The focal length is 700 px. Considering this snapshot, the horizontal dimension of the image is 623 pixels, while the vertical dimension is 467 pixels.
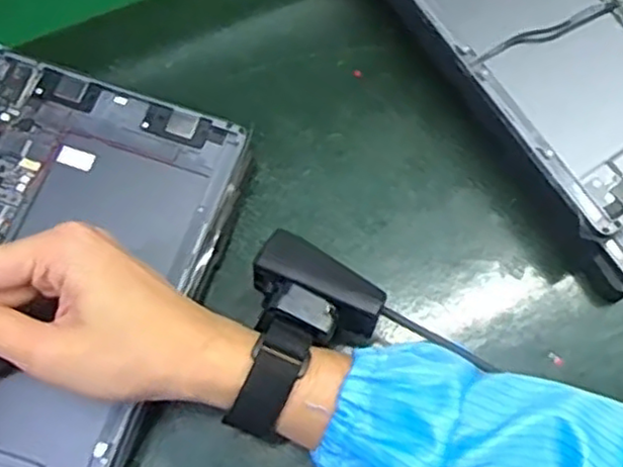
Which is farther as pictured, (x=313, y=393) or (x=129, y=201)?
(x=129, y=201)

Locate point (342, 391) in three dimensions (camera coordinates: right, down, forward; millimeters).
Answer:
(16, 76, 338)

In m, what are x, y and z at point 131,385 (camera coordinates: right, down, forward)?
(-0.081, 0.070, 0.333)

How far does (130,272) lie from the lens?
0.343 m

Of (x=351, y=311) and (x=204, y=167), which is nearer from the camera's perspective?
(x=351, y=311)

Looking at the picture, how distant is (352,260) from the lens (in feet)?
1.433

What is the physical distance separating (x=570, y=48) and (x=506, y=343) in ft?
0.604

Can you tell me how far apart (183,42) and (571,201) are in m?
0.280

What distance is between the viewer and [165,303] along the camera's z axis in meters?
0.348

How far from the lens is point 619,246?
39.9cm

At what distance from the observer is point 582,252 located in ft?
1.377

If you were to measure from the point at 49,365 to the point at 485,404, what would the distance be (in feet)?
0.667

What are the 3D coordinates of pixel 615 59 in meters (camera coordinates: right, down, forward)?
(0.186, -0.107, 0.406)

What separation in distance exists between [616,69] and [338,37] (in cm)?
18.7

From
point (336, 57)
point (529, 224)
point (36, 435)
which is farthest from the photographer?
point (336, 57)

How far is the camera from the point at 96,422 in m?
0.388

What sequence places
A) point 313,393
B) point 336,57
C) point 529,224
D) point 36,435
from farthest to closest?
point 336,57
point 529,224
point 36,435
point 313,393

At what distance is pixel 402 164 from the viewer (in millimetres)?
451

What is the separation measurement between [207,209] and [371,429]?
6.46 inches

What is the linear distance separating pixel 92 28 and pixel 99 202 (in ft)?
0.448

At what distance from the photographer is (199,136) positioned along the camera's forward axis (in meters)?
0.437

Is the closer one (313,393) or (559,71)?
(313,393)
